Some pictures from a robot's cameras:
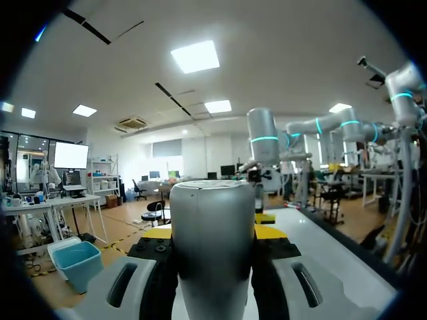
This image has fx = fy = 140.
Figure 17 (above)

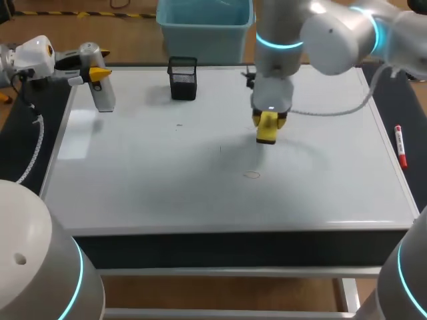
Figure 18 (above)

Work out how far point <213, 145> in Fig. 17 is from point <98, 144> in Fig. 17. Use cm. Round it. 419 centimetres.
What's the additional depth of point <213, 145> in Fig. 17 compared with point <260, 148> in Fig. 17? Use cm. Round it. 470 centimetres.
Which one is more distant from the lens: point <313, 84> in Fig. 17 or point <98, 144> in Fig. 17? Point <98, 144> in Fig. 17.
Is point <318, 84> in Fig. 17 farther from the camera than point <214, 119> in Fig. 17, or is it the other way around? Point <214, 119> in Fig. 17.
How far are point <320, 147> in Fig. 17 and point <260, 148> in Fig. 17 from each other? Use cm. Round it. 492 centimetres.
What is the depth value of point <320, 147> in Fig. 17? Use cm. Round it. 391 centimetres.
